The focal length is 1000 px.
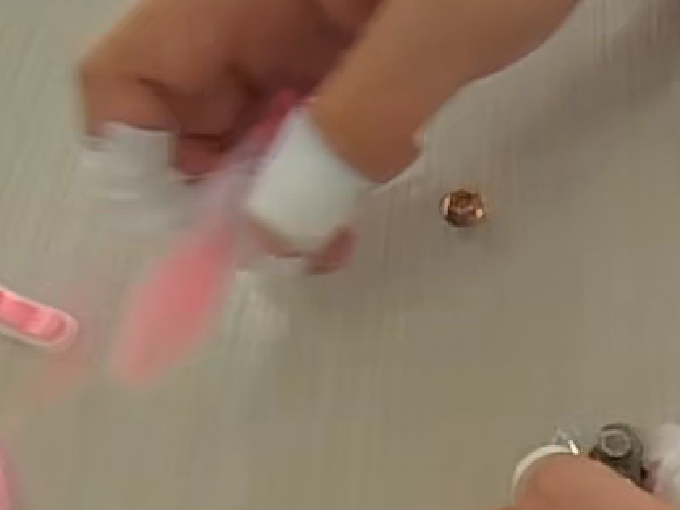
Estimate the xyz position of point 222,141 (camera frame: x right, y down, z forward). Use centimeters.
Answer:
(-2.4, -2.4, 21.3)

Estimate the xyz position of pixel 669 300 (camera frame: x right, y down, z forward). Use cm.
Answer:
(8.7, 1.2, 25.6)

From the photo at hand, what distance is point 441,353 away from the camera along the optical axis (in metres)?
0.26

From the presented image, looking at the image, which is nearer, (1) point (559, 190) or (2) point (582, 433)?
(2) point (582, 433)

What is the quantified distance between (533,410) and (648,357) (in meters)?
0.03

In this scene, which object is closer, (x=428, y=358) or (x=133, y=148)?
(x=133, y=148)

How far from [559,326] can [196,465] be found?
9.7 centimetres

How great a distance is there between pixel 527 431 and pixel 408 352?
3.6 cm

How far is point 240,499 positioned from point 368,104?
108mm

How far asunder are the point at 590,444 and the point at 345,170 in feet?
0.33

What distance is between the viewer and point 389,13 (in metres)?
0.18

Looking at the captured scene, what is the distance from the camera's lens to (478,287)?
265 mm

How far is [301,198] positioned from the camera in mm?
187

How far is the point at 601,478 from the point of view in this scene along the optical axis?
17.8 centimetres

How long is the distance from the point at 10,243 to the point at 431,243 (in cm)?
11.8

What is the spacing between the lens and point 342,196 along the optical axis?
18.9 centimetres

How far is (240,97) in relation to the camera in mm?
211

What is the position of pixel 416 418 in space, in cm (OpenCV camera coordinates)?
(1.9, 4.0, 24.8)

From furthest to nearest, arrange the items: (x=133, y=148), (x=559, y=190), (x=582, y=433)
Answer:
1. (x=559, y=190)
2. (x=582, y=433)
3. (x=133, y=148)

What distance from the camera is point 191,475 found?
249 millimetres

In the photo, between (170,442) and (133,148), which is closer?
(133,148)

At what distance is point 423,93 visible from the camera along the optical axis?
188 millimetres

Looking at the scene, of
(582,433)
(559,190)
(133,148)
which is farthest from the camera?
(559,190)
